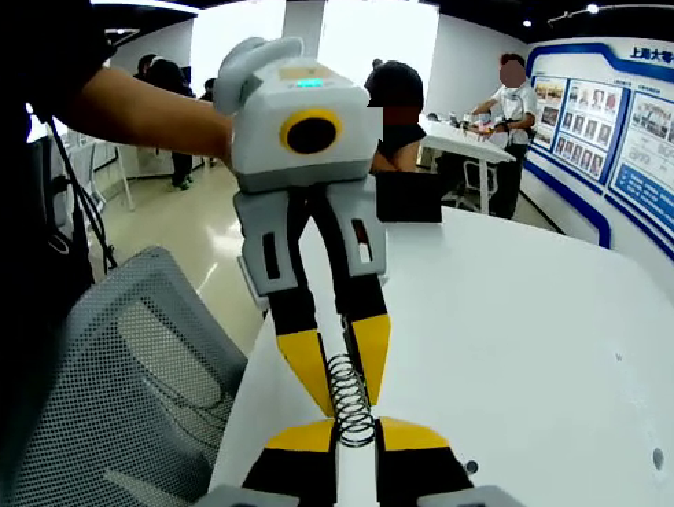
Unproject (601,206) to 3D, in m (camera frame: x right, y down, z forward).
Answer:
(2.518, -0.547, 1.894)

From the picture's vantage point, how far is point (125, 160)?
3003 millimetres

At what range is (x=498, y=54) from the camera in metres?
3.208

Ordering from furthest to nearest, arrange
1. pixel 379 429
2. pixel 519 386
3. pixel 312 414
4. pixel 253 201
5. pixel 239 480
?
pixel 519 386 > pixel 312 414 > pixel 239 480 > pixel 253 201 > pixel 379 429

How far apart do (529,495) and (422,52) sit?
4813mm

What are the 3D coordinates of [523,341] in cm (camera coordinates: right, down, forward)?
(27.3, 12.4, 34.6)

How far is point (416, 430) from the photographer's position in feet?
0.279

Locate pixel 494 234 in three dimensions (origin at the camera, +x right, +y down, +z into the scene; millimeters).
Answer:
(378, -54, 625)

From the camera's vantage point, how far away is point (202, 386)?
0.262m

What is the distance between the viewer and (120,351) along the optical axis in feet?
0.621

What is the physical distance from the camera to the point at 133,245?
1906 millimetres

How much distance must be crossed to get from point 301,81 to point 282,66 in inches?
0.91

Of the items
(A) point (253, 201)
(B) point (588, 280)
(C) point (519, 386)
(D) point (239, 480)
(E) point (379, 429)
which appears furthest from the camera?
(B) point (588, 280)

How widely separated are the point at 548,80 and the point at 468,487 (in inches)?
182.31

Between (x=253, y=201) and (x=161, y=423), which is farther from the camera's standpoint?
(x=161, y=423)

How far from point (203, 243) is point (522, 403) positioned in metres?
2.097

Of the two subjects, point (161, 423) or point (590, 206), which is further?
point (590, 206)

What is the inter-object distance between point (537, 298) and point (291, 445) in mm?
518

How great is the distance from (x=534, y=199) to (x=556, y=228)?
0.714 metres

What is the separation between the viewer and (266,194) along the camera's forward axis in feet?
0.526

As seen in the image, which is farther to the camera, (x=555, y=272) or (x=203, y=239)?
(x=203, y=239)

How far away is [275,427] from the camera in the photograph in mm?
240

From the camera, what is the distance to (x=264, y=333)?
34.2 centimetres
